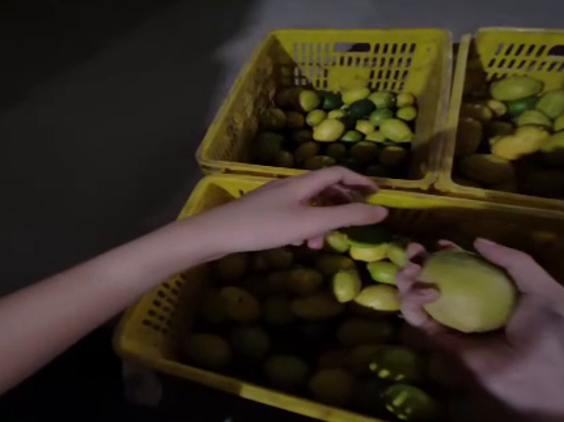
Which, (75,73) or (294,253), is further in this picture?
(75,73)

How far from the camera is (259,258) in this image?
2.237ft

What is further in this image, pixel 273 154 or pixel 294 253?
pixel 273 154

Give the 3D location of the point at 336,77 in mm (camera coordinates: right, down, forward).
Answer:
(117, -397, 957)

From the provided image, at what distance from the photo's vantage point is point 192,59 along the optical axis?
58.78 inches

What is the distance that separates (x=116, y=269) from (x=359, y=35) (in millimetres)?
847

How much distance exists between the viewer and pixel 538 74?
87.3 cm

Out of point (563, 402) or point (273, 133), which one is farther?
point (273, 133)

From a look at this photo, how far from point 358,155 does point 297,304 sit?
0.444m

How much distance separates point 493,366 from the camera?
8.75 inches

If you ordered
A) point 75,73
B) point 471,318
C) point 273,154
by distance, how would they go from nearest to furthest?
point 471,318 < point 273,154 < point 75,73

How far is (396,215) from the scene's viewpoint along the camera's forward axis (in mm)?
619

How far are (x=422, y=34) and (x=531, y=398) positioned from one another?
2.827 ft

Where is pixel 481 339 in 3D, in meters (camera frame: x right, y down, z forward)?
(0.109, 0.095, 0.248)

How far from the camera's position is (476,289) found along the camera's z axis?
0.249m

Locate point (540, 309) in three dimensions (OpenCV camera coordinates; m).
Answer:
(0.133, 0.069, 0.238)

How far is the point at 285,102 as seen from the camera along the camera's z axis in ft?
3.167

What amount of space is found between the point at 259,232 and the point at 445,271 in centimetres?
11.7

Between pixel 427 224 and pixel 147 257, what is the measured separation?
49.0cm

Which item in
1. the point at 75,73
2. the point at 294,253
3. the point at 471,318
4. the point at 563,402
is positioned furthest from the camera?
the point at 75,73

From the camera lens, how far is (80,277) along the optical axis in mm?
210

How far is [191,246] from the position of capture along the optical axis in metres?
0.225

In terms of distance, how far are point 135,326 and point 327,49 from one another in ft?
2.689
